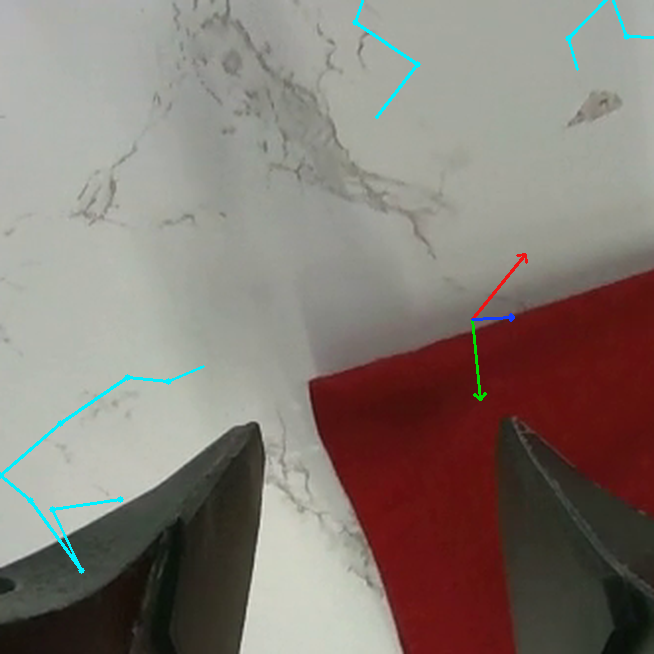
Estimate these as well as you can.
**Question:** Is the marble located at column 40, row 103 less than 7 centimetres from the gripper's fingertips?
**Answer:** No

